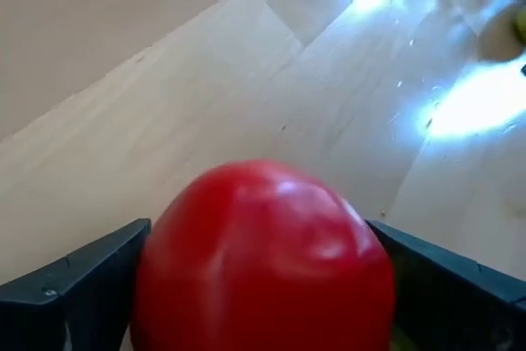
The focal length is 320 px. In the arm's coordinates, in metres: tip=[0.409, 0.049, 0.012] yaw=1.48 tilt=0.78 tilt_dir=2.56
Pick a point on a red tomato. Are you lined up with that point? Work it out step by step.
Red tomato: pixel (265, 276)
Going straight down, the gripper lands at: (246, 234)
Error right in the picture ≈ -0.016 m (measured in the arm's xy plane; from this camera angle, the point appears right of the landing spot)
Error up in the picture ≈ -0.015 m
Picture right, in the arm's axes = (cos(yaw), sin(yaw)) = (cos(1.48), sin(1.48)) = (0.091, 0.996)
Picture up, in the arm's axes = (-sin(yaw), cos(yaw)) = (-0.996, 0.091)
Move = error right × picture right + error up × picture up = -0.016 × (0.091, 0.996) + (-0.015) × (-0.996, 0.091) = (0.013, -0.017) m
Target = tip + move = (0.409, 0.049) + (0.013, -0.017) = (0.422, 0.032) m
Distance to move = √(0.013² + (-0.017)²) = 0.021 m
Lined up (within 0.02 m)? 0.021 ≥ 0.02, so no
